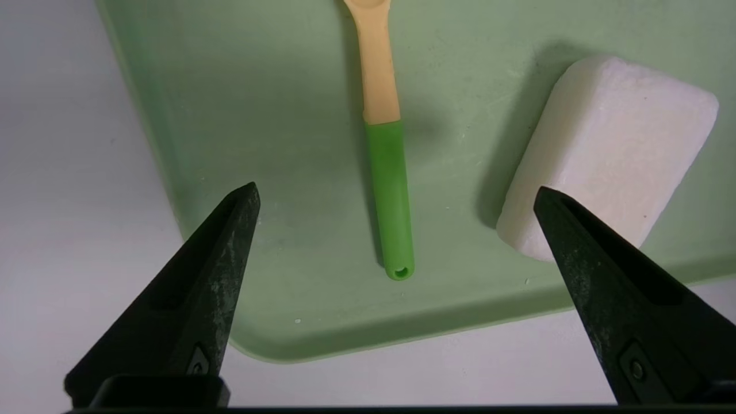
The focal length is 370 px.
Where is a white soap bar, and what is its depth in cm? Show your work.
Pixel: (627, 119)
Edges: (532, 136), (670, 197)
Apparent size = √((670 - 532)² + (197 - 136)²) = 151 px
Actual size ≈ 6.2 cm
Depth = focal length · actual size / apparent size = 370 · 6.2 / 151 = 15.2 cm
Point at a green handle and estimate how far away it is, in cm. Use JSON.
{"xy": [384, 133], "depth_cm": 14.4}
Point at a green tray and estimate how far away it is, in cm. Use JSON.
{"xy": [241, 68], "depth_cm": 14.2}
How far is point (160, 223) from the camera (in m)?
0.163
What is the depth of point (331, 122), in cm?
15.3
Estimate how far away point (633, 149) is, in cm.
14.4
